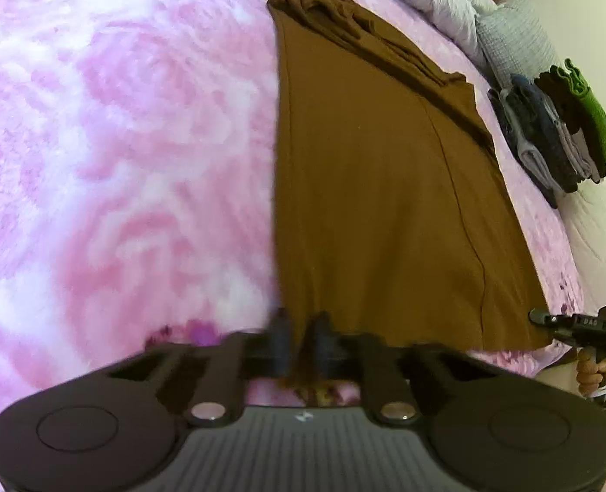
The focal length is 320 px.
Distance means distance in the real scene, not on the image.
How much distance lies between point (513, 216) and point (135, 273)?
47.1cm

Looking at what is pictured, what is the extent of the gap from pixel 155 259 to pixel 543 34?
119.2 cm

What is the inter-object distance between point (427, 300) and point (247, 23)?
0.260m

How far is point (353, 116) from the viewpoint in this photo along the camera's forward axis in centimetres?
24.3

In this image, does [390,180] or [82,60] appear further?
[390,180]

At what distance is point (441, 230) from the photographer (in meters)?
0.254

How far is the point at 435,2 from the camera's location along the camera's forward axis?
53.6cm

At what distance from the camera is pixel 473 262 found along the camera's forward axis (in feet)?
0.878

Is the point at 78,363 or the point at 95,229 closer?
the point at 78,363

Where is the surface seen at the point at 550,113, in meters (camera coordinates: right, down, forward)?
(0.551, -0.301, 0.519)

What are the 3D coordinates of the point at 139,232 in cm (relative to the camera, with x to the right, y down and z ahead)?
(-6.8, -0.6, 12.3)

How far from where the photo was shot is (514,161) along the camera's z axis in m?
0.585

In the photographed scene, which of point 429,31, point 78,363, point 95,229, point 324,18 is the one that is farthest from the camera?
point 429,31

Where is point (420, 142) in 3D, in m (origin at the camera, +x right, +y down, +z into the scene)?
(0.115, -0.103, 0.294)

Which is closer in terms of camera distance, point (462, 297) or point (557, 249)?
point (462, 297)

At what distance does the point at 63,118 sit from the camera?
113 mm

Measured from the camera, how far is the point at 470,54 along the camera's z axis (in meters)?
0.688

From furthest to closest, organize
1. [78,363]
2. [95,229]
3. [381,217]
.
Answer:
[381,217], [95,229], [78,363]

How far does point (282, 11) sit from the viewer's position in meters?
0.254

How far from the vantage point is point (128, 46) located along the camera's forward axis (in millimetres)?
146

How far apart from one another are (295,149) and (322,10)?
20.8 centimetres

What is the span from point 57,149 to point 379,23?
0.424 m

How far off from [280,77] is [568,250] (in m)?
0.944
